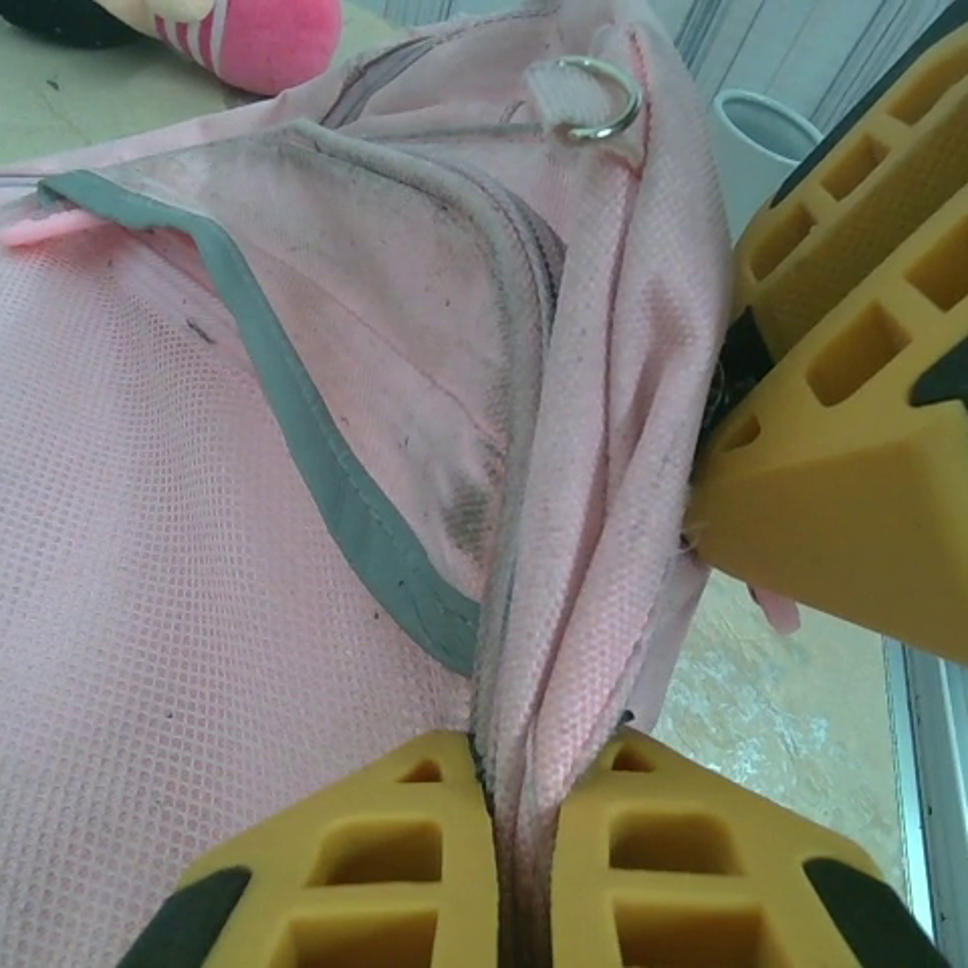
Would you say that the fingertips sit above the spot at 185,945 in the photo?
Yes
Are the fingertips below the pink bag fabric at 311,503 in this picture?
Yes
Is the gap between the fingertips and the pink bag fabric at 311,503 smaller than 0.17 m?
Yes
